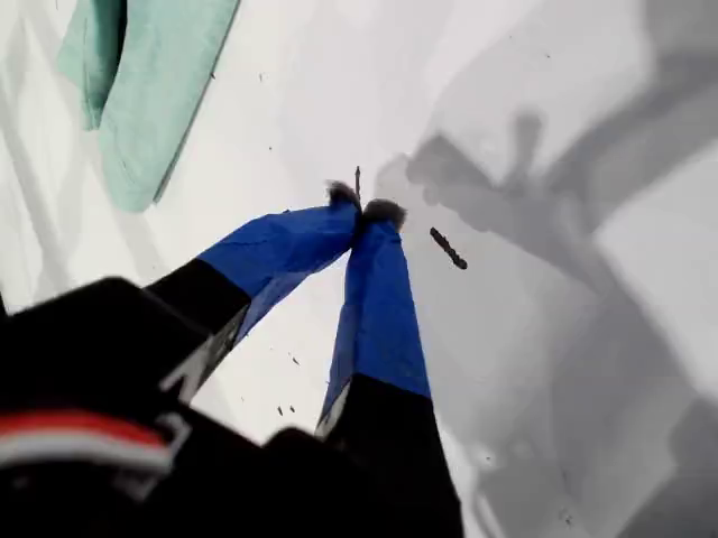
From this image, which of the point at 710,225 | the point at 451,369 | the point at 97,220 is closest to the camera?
the point at 710,225

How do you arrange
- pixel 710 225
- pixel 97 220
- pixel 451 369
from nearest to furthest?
pixel 710 225, pixel 451 369, pixel 97 220

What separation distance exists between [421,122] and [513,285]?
6.4 centimetres

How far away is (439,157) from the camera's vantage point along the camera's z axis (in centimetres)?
18.9

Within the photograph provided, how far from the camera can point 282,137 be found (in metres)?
0.242

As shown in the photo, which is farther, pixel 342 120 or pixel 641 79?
pixel 342 120

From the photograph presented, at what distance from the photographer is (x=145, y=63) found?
29.5cm

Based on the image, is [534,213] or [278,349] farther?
[278,349]

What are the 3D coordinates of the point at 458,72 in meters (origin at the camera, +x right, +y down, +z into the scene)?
(0.033, -0.064, 0.179)

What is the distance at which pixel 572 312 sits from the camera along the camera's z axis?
6.64 inches

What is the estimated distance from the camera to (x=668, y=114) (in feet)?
0.464

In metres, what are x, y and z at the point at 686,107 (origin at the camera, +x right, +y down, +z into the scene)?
(0.082, -0.041, 0.139)

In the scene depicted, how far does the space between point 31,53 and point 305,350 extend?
0.340 metres

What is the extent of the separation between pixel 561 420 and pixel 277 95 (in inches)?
6.71

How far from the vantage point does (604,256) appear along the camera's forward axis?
0.159 m

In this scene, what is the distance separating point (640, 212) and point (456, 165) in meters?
0.059

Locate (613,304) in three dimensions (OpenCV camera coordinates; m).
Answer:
(0.074, 0.010, 0.160)

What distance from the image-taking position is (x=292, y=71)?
0.230 metres

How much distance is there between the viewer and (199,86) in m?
0.272

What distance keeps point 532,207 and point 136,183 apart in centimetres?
25.5

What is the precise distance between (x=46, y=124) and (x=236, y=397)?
277 mm

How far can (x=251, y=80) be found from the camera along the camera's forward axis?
247 mm

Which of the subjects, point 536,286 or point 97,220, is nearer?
point 536,286
